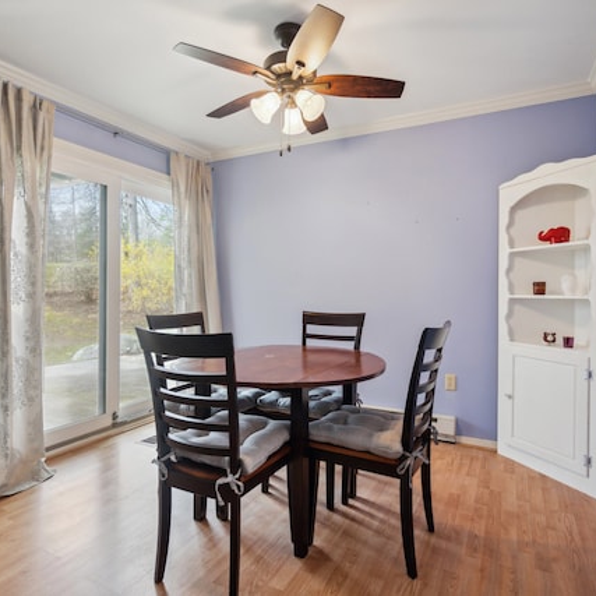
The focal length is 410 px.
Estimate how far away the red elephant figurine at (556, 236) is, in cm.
251.0
